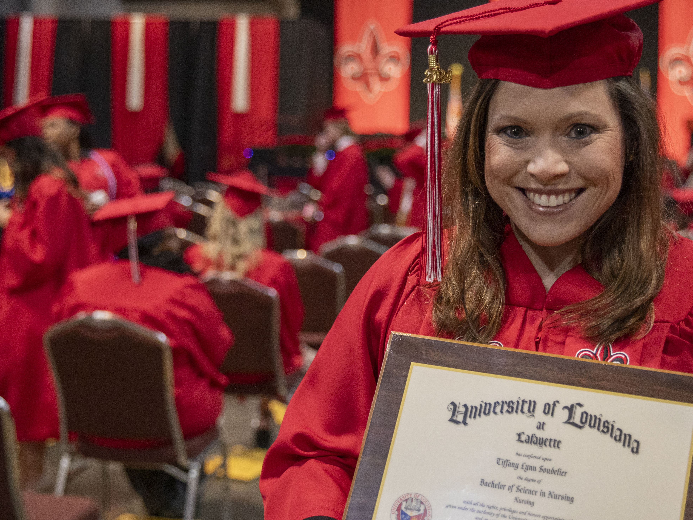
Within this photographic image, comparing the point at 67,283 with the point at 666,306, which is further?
the point at 67,283

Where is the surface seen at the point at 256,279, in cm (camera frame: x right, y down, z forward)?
(-44, 9, 417)

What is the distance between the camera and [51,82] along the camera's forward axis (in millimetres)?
13316

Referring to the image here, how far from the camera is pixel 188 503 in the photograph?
3.20m

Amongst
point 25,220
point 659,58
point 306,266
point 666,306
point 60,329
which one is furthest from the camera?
point 659,58

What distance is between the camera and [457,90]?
13333mm

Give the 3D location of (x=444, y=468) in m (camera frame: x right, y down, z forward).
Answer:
(0.12, 0.25, 1.04)

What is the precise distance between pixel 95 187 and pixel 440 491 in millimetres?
5060

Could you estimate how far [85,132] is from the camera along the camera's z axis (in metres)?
6.02

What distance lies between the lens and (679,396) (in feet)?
3.26

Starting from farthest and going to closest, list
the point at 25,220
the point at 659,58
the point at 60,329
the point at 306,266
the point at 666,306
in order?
the point at 659,58 → the point at 306,266 → the point at 25,220 → the point at 60,329 → the point at 666,306

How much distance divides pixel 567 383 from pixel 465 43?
38.2ft

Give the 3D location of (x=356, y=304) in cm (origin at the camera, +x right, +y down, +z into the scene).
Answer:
(2, 7, 132)

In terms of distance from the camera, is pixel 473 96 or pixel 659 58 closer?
pixel 473 96

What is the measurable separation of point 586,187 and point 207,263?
326cm

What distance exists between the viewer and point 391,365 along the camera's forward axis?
3.69 feet

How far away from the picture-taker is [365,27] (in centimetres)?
1304

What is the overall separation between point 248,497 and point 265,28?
9.92m

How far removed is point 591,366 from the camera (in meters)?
1.03

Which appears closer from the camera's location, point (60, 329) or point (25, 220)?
point (60, 329)

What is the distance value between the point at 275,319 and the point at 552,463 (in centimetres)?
286

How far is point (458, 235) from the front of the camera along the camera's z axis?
131 cm

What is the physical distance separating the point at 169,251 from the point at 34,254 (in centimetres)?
74
